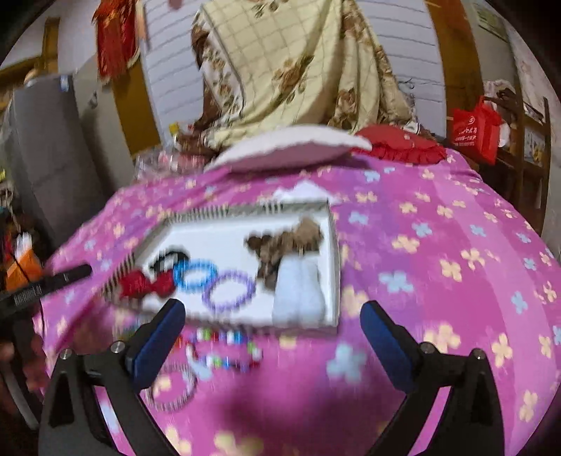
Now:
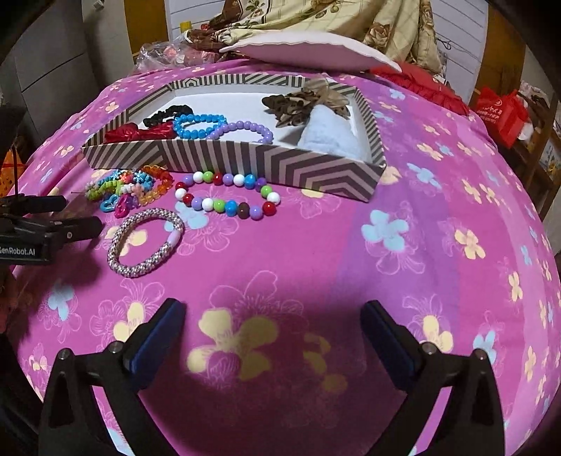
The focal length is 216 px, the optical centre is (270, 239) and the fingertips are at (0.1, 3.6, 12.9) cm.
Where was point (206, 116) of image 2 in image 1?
[200, 261]
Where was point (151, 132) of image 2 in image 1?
[156, 284]
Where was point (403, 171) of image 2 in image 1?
[374, 288]
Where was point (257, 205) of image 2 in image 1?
[245, 363]
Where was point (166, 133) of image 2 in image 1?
[169, 284]
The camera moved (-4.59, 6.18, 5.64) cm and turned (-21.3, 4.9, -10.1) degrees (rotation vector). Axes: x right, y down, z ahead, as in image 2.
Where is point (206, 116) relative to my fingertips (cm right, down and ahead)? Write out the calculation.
In image 1: (200, 261)
Lens distortion: too large to triangulate
Depth by eye: about 23.5 cm
Right of the camera: about -8.1 cm
Down from the camera: about -15.8 cm
Offset = (right, down, depth) - fingertips = (-8.1, -15.8, 23.5) - (0.1, 3.6, 12.9) = (-8.2, -19.4, 10.6) cm
Is that point where the fingertips would close? no
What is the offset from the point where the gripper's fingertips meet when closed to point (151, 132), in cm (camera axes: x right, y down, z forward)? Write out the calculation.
In image 1: (156, 284)
Lens distortion: too large to triangulate
Depth by eye: about 20.5 cm
Right of the camera: about -14.1 cm
Down from the camera: about -12.9 cm
Offset = (right, down, depth) - fingertips = (-14.1, -12.9, 20.5) - (0.1, 3.6, 12.9) = (-14.2, -16.5, 7.6) cm
Is that point where the fingertips would close? no
